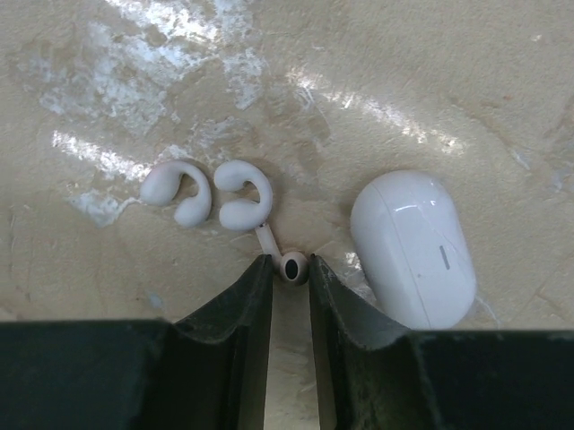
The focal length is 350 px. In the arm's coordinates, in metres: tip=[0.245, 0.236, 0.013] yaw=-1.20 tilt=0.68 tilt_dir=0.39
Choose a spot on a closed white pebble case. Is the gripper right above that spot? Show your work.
Closed white pebble case: pixel (413, 246)
Spot straight below the gripper: (290, 262)
Error right in the picture ~ 0.045 m
Error up in the picture ~ 0.013 m
Picture right, in the arm's axes = (cos(yaw), sin(yaw)) = (cos(-1.20), sin(-1.20)) = (0.362, -0.932)
Picture up, in the arm's axes = (-sin(yaw), cos(yaw)) = (0.932, 0.362)
Move = error right * picture right + error up * picture up = 0.045 * (0.362, -0.932) + 0.013 * (0.932, 0.362) = (0.028, -0.037) m
Target = tip + move = (0.245, 0.236) + (0.028, -0.037) = (0.273, 0.199) m
Length of the move = sqrt(0.028**2 + (-0.037)**2) = 0.046 m
Lined up (within 0.02 m)? 0.046 >= 0.02, so no
